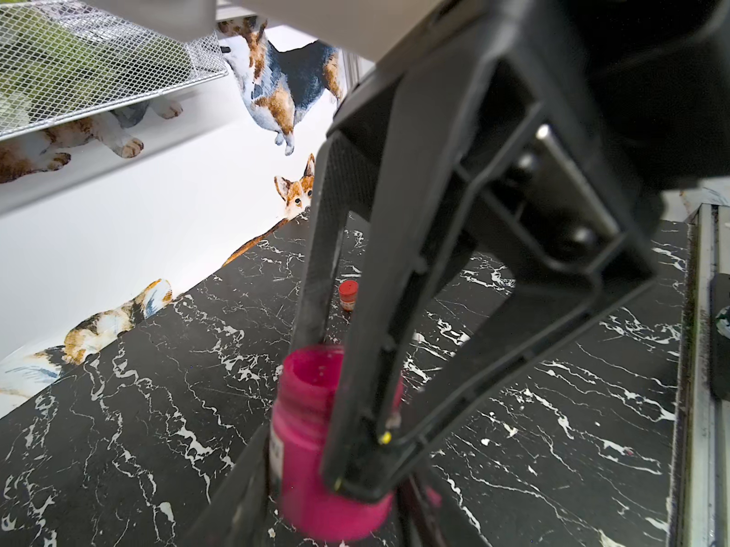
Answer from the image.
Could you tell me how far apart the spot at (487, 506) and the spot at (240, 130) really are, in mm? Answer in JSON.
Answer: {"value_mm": 718}
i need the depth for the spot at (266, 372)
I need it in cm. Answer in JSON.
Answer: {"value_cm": 42.1}
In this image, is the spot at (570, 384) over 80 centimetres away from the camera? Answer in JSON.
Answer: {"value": false}
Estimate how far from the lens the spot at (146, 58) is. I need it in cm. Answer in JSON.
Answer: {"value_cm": 39.3}
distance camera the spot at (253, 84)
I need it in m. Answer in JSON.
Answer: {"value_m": 0.644}
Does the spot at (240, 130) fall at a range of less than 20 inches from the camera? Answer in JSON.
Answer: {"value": false}
